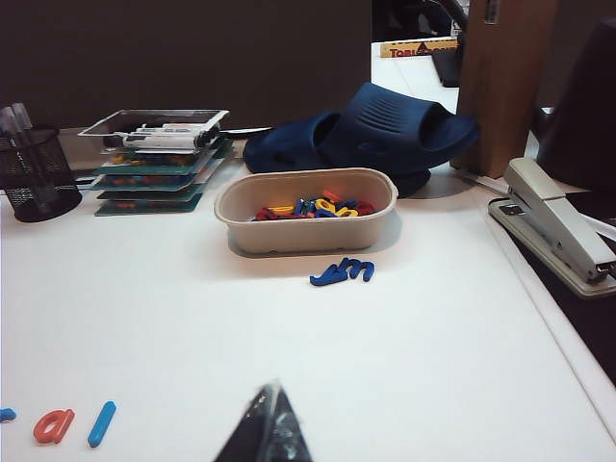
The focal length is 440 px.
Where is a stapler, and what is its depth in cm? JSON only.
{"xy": [537, 214], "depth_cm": 42.3}
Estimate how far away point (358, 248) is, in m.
0.455
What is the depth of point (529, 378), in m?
0.311
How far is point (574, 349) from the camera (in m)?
0.329
